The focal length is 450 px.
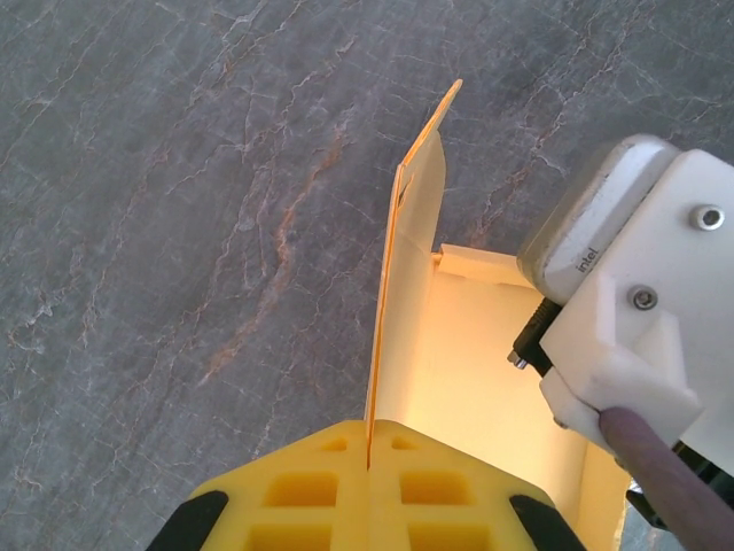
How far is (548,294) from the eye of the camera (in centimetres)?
10.3

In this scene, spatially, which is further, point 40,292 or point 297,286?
point 40,292

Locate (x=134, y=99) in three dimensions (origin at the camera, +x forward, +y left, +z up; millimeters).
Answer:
(288, 146, 114)

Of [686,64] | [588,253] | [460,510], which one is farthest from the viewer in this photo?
[686,64]

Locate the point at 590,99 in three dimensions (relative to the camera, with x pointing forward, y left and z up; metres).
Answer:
(0.252, -0.129, 0.100)

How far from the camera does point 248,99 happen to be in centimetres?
27.8

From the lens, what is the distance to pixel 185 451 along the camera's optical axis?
277 mm

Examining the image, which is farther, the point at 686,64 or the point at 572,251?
the point at 686,64

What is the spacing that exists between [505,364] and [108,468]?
253 mm

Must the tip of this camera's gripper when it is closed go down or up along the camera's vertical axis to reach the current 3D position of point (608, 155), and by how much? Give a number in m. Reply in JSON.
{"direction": "up", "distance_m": 0.061}

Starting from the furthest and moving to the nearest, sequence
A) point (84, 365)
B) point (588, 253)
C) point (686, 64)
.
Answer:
1. point (84, 365)
2. point (686, 64)
3. point (588, 253)

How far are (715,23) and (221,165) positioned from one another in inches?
11.41

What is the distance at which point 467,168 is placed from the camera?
0.260 metres

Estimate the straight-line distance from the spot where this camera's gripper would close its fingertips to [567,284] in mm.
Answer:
56

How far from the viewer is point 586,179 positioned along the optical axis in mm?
102

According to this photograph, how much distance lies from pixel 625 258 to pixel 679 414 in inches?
1.30

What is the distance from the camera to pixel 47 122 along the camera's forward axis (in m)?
0.296

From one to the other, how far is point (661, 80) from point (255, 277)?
25.6cm

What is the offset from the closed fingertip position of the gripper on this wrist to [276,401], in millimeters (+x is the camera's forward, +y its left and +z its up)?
(176, 52, -40)

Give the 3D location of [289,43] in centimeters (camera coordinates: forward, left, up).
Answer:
(27.6, 4.4, 14.3)

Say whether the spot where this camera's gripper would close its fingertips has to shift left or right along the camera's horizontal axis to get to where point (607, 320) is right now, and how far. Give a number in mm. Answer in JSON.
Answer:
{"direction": "right", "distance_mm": 47}

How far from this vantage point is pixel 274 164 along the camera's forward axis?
27.5cm

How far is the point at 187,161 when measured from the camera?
282 mm

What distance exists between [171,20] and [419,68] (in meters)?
0.163

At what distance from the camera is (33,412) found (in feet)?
0.954

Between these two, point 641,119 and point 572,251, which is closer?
point 572,251

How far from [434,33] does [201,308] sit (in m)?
0.216
